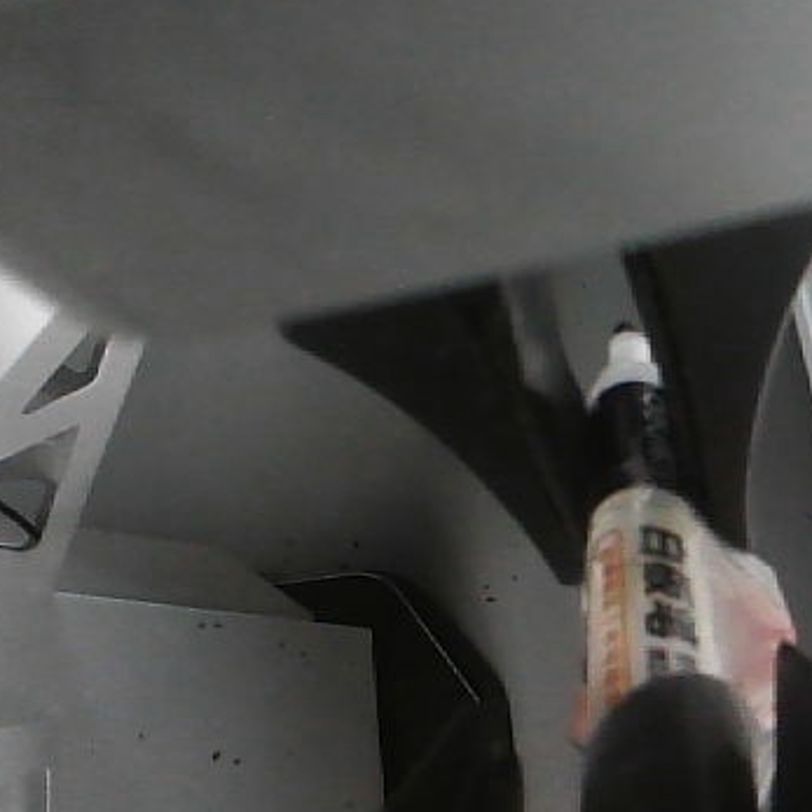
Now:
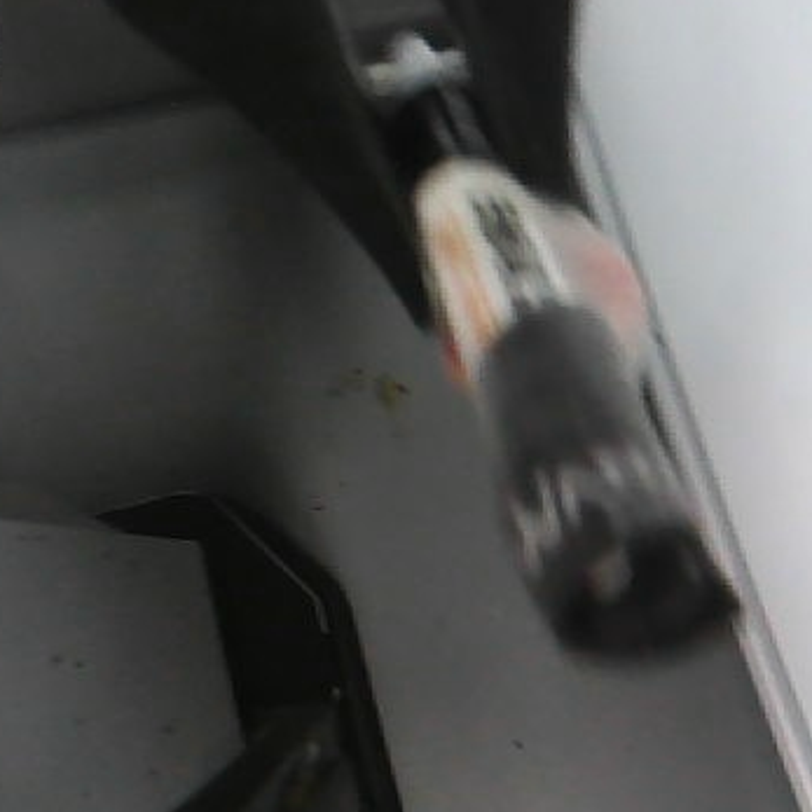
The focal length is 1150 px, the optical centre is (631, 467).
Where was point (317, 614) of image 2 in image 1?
[473, 713]
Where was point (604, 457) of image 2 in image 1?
moved
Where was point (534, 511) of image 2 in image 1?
moved
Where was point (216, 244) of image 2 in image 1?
hidden
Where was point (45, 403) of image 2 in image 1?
[247, 462]
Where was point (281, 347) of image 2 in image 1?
hidden
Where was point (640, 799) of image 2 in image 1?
out of view
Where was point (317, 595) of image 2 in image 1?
[476, 693]
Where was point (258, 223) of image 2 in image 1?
hidden
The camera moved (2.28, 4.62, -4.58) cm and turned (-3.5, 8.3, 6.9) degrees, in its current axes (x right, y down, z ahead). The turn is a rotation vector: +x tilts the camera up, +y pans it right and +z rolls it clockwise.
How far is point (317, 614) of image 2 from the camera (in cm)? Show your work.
Match in image 1: (473, 713)
Lens distortion: small
With the camera's turn undone = (473, 713) rotated by (3.5, -8.3, -6.9) degrees = (329, 674)
Parallax in y = 674 − 614 = 60 px
Pixels from centre = 674 − 467 = 207 px
Depth = (focal length × move down − pixels from centre × move ahead) ÷ parallax = (1150 × 4.62 − 207 × (-4.58)) ÷ 60 = (5313 − (-948.06)) ÷ 60 = 6261.06 ÷ 60 = 104.4 cm
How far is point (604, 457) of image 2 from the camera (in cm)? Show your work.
Match in image 1: it moved, so can't triangulate
Depth by eye ≈ 11.1 cm
